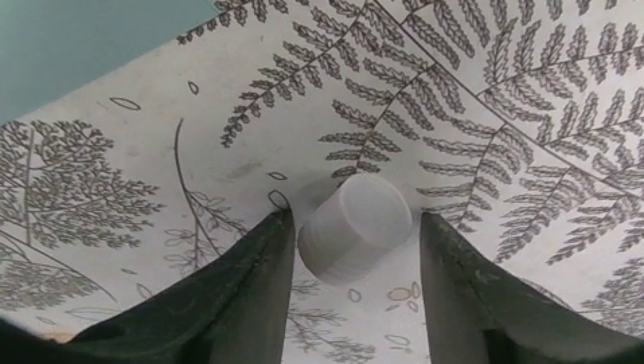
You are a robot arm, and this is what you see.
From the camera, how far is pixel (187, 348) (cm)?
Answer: About 6.6 cm
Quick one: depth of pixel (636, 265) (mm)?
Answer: About 172 mm
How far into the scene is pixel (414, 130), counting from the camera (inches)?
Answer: About 5.0 in
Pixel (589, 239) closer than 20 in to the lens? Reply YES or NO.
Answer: YES
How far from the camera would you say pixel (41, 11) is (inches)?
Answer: About 4.1 in
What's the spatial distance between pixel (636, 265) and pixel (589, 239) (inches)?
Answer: About 1.0 in
